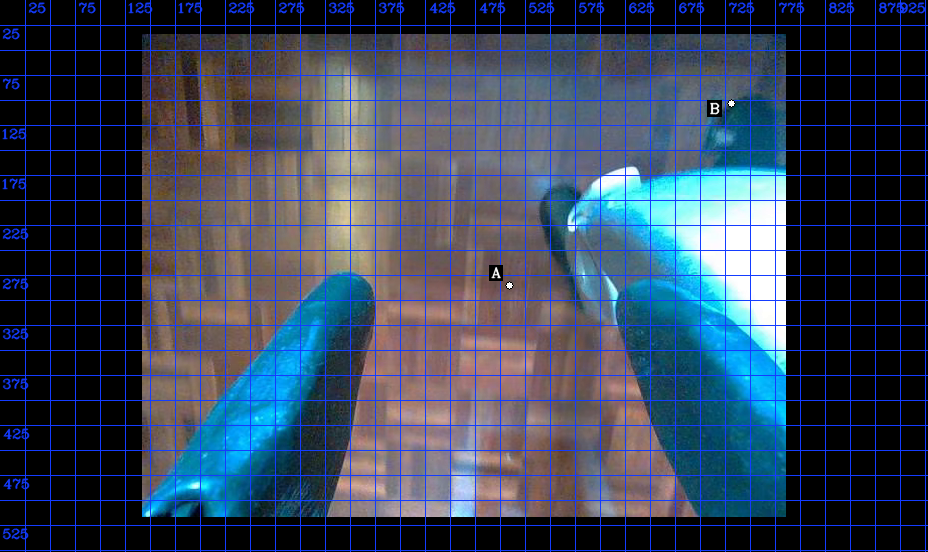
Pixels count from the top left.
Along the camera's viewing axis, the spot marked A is 66.2 cm out.
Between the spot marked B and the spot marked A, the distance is 41.0 cm.
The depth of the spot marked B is 56.4 cm.
